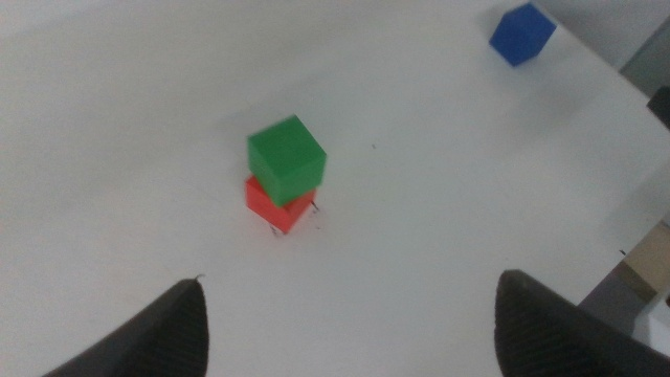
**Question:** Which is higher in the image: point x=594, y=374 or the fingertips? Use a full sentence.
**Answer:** The fingertips are higher in the image.

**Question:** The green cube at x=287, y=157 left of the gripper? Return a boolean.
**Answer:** True

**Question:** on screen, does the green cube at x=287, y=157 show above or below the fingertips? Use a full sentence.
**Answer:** In the camera image, the green cube at x=287, y=157 is above the fingertips.

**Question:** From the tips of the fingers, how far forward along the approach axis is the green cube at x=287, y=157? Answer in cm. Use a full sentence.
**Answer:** The green cube at x=287, y=157 lies ahead of the gripper tips, along the gripper axis, by 28.9 cm.

